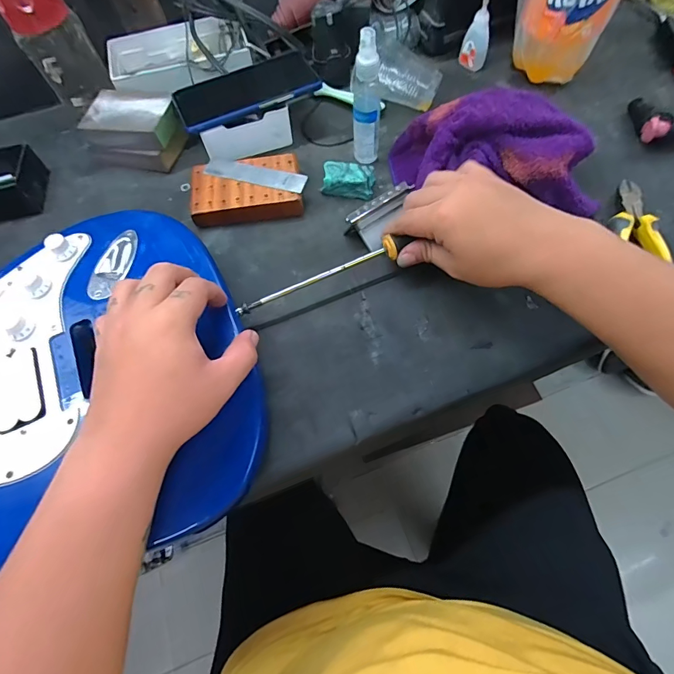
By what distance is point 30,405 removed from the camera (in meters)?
0.315

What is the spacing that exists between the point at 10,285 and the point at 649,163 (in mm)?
677

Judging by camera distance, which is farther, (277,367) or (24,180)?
(24,180)

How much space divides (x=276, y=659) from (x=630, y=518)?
0.959 metres

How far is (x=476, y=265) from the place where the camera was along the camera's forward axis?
328mm

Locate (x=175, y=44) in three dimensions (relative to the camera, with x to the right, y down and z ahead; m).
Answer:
(-0.223, -0.403, 0.541)

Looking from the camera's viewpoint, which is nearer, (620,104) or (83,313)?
(83,313)

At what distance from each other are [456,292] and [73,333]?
0.359 m

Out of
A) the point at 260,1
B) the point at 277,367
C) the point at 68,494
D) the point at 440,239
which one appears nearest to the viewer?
the point at 68,494

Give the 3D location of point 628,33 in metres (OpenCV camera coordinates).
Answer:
(0.406, -0.422, 0.545)

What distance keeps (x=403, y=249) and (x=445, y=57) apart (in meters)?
0.358

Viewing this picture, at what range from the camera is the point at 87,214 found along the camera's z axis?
46.2 cm

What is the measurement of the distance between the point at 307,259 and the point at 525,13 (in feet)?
1.334

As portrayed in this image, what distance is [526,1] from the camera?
477mm

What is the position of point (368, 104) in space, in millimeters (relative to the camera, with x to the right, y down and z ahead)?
(33, -248, 418)

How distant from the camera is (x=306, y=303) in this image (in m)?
0.399

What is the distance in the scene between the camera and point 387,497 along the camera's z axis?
0.985 metres

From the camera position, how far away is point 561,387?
3.437 ft

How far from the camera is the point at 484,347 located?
1.206ft

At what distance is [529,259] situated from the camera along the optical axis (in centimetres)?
30.6

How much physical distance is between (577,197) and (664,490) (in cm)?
88.7

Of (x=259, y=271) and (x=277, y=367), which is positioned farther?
(x=259, y=271)

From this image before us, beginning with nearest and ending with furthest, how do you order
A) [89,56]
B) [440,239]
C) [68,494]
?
[68,494], [440,239], [89,56]
